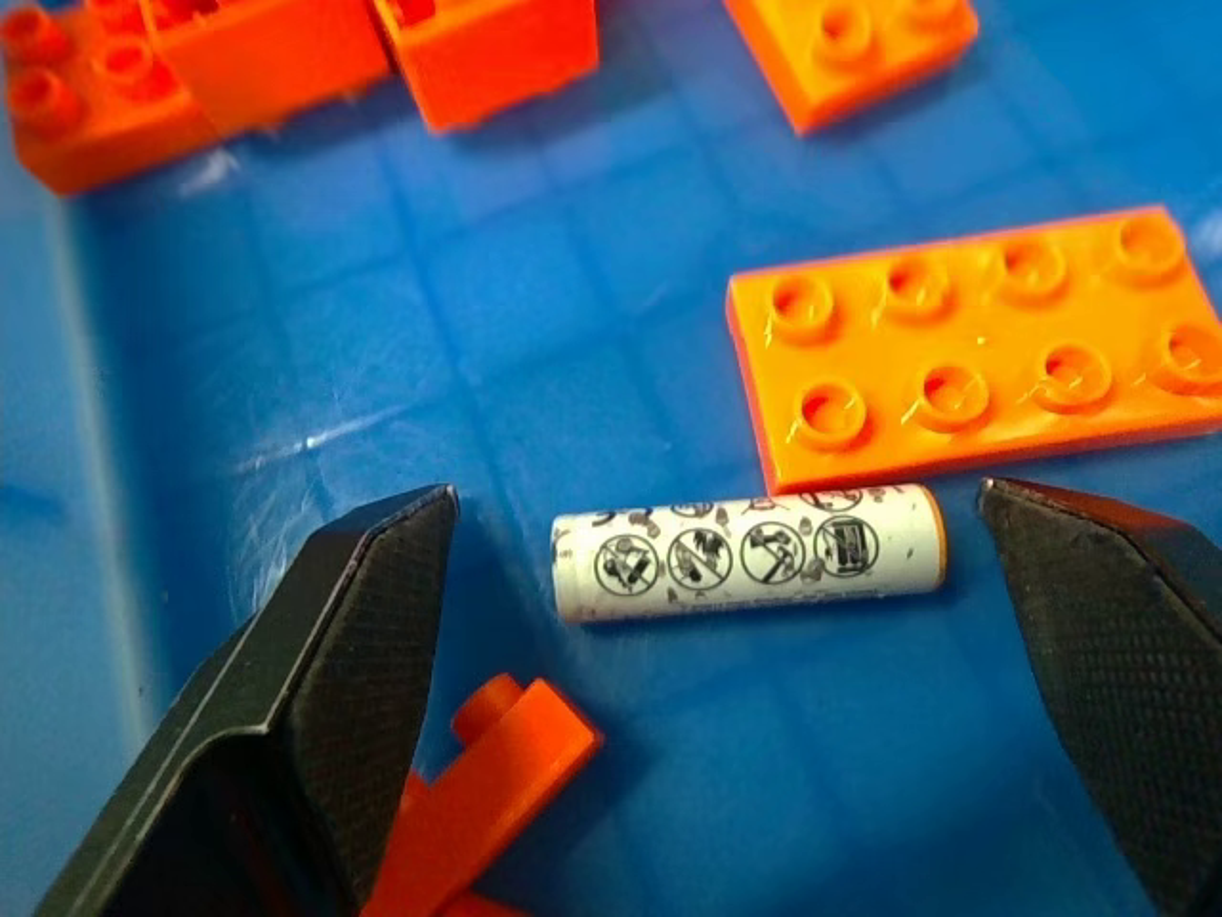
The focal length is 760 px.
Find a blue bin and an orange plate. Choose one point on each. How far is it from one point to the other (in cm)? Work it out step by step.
Blue bin: at (170, 480), depth ≈ 11.0 cm
Orange plate: at (991, 344), depth ≈ 10.2 cm
Gap across the image ≈ 11.8 cm
Depth gap = 11.0 − 10.2 = 0.8 cm
Straight-line distance = √(gap across the image² + depth gap²) = √(11.8² + 0.8²) = 11.8 cm
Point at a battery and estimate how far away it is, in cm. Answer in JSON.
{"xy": [749, 553], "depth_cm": 9.3}
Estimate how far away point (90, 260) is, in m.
0.124
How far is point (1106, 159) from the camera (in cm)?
12.2
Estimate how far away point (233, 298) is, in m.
0.122
